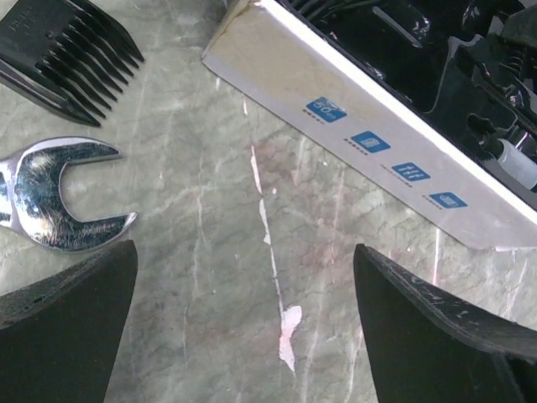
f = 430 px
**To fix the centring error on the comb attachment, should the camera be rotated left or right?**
left

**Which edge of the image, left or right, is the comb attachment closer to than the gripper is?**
left

